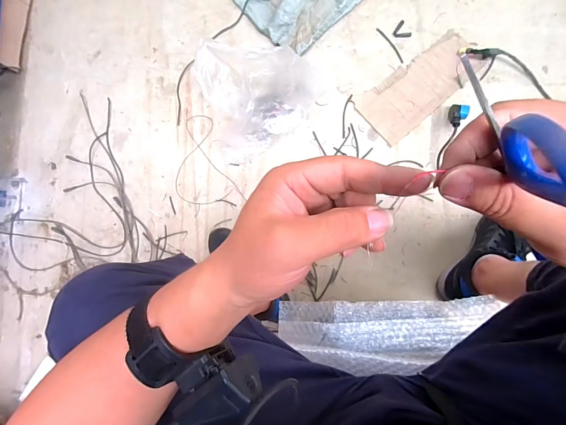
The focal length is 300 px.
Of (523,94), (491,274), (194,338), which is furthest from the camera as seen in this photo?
(523,94)

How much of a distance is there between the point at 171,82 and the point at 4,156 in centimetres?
58.3

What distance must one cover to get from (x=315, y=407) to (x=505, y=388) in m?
0.20

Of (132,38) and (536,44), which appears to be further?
(132,38)

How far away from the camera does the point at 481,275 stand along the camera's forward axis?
56.4cm

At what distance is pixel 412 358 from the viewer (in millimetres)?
465

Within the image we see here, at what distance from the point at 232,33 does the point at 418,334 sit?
33.47 inches

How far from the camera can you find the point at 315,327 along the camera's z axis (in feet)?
1.66

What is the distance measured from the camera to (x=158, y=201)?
0.82 metres

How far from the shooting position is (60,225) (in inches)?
34.36

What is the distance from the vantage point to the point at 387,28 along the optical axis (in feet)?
2.47

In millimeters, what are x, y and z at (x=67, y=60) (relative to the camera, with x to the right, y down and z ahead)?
(-658, -466, 907)

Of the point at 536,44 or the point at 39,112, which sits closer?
the point at 536,44

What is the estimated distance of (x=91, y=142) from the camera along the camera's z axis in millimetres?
862

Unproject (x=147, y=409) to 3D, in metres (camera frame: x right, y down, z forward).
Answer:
(-0.103, 0.149, 0.225)

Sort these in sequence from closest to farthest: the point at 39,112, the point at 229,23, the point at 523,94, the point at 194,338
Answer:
the point at 194,338, the point at 523,94, the point at 229,23, the point at 39,112

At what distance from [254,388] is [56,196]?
3.108ft

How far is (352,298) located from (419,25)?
0.70 m

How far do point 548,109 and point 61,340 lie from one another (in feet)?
1.35

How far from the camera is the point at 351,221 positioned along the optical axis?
152 millimetres

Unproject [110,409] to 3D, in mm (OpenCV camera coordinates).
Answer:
(-122, 139, 209)

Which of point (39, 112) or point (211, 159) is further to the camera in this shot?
point (39, 112)

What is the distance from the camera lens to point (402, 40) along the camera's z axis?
2.441ft
